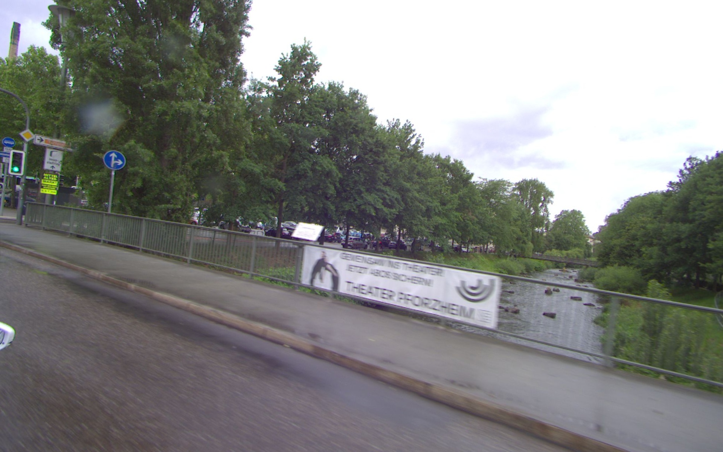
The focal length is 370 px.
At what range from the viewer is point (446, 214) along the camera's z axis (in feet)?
171

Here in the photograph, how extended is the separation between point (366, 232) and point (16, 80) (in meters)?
30.0

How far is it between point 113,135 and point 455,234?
4548 centimetres

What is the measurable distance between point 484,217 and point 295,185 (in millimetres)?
52100

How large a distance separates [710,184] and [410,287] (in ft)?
124

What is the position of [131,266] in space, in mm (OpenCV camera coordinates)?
(-5369, 683, 8629)

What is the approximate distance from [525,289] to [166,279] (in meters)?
6.92

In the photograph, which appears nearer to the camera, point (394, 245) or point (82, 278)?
point (82, 278)

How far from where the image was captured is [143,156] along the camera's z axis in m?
15.3

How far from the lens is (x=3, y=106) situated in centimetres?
2714

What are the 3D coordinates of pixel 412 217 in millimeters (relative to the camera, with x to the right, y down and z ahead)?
(5545, -2064, 42038)

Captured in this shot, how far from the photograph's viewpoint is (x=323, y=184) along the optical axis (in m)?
26.6

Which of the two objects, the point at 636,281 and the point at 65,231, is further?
the point at 636,281

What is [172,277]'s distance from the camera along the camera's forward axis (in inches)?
313

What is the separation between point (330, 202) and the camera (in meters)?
29.4

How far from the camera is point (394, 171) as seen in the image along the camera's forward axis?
3424 centimetres

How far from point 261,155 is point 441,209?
31257 millimetres

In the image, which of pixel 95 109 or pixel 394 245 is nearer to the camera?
pixel 95 109

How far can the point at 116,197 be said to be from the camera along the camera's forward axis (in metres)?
16.0

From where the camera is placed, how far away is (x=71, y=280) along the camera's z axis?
711 cm

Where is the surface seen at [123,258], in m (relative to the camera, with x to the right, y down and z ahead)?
(-6.26, 0.57, 9.72)

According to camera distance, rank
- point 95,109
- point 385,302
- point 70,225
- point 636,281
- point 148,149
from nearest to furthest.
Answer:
point 385,302, point 70,225, point 95,109, point 148,149, point 636,281

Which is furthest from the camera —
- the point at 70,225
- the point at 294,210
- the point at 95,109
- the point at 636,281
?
the point at 636,281
